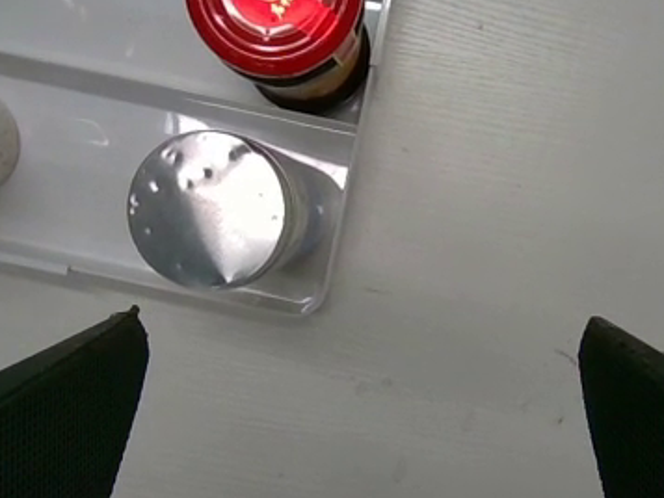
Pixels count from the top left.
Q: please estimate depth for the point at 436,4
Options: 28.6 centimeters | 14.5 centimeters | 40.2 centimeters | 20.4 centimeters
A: 40.2 centimeters
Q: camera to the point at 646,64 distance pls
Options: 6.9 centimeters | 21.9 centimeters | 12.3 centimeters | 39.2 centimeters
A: 39.2 centimeters
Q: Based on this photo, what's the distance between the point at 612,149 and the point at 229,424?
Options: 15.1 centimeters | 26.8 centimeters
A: 26.8 centimeters
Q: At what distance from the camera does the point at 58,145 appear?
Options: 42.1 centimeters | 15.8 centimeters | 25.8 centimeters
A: 42.1 centimeters
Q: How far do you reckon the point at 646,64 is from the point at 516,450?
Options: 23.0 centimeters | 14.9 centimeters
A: 23.0 centimeters
